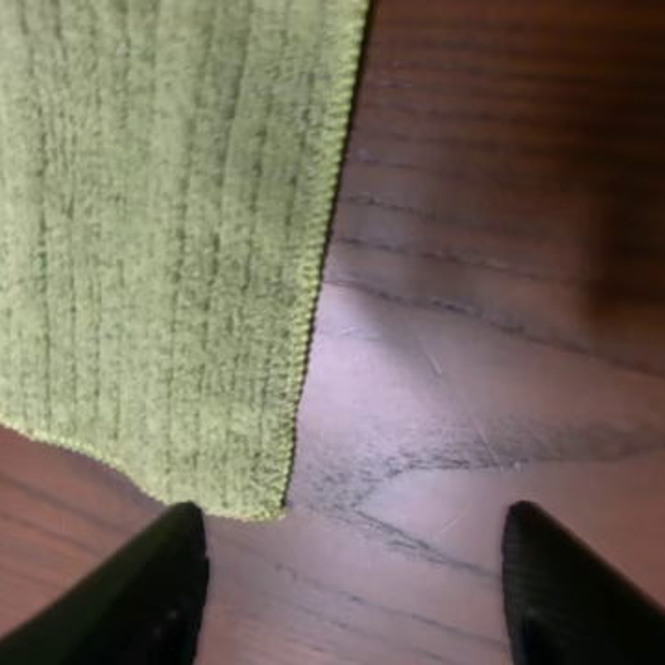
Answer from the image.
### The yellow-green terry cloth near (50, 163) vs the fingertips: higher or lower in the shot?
higher

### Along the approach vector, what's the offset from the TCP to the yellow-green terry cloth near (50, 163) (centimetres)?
7.4

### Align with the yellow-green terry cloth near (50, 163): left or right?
left

